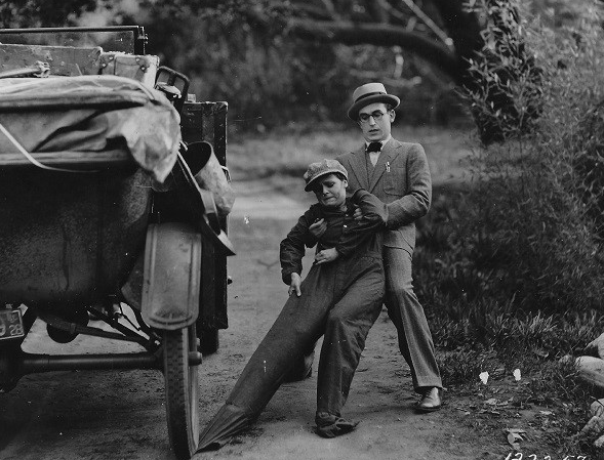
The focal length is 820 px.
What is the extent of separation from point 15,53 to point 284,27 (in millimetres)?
6611

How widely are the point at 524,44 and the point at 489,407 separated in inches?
131

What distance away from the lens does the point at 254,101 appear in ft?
47.7

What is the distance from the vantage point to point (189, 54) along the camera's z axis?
496 inches

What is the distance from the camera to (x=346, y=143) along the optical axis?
43.1 feet

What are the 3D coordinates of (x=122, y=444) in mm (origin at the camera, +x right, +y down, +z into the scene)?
(-880, 1051, 4018)

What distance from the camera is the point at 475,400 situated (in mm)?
4562

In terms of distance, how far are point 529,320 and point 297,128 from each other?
30.9 feet

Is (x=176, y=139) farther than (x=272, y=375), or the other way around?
(x=272, y=375)

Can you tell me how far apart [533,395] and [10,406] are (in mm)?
2919

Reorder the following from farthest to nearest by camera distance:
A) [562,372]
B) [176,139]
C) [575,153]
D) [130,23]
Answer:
[130,23] > [575,153] > [562,372] > [176,139]

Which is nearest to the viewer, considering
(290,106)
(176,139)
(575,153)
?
(176,139)

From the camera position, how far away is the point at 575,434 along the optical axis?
3842mm

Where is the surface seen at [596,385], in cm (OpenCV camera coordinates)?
(156, 83, 440)

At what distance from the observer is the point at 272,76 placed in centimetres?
1419

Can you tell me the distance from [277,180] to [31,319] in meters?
7.42

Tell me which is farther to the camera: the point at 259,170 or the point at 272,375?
the point at 259,170

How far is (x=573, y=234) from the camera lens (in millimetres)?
5879

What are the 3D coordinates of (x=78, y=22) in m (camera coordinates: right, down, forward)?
(-2.19, -2.04, 8.03)

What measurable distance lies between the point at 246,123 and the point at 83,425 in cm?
1061

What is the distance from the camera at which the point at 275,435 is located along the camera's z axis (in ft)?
13.3

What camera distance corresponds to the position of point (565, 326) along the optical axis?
549 cm

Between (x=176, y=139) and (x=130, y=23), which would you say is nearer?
(x=176, y=139)
